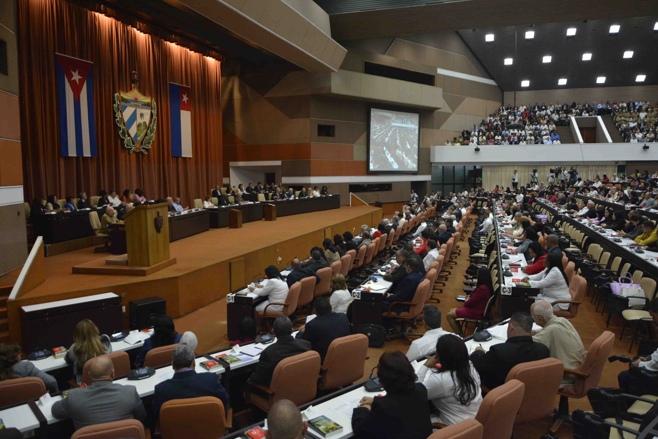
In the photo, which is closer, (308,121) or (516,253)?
(516,253)

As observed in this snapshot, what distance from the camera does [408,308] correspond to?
6.15 m

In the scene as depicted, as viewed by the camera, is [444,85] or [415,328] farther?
[444,85]

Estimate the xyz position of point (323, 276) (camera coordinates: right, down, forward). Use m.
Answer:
(-0.08, 0.92, 7.29)

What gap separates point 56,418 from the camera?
2.99 meters

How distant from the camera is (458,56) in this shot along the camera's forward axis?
26797 millimetres

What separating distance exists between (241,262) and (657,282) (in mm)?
6967

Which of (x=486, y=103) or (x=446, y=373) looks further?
(x=486, y=103)

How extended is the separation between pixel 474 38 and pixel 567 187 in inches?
411

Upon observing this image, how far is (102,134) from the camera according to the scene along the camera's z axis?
13336 mm

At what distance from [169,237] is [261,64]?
12749 millimetres

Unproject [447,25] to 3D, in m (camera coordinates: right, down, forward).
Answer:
(4.86, -7.95, 18.38)

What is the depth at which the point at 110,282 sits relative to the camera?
269 inches

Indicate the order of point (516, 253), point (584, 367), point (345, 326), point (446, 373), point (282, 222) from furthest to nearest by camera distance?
point (282, 222)
point (516, 253)
point (345, 326)
point (584, 367)
point (446, 373)

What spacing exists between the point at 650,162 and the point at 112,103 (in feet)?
84.2

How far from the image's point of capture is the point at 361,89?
837 inches

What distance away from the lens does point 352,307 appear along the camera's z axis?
6.19 meters

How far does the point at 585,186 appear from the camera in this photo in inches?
832

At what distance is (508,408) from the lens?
270 centimetres

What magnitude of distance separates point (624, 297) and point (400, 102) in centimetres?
1858

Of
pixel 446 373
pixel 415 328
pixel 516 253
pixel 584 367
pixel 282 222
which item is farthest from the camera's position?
pixel 282 222

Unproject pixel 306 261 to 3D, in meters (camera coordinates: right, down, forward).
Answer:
(-0.43, 0.80, 8.50)

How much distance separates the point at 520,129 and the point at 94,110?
75.6 feet
